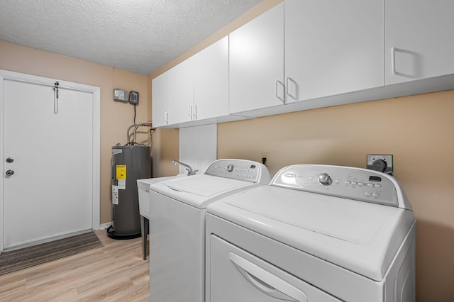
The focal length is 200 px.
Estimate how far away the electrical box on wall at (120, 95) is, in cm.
308.2
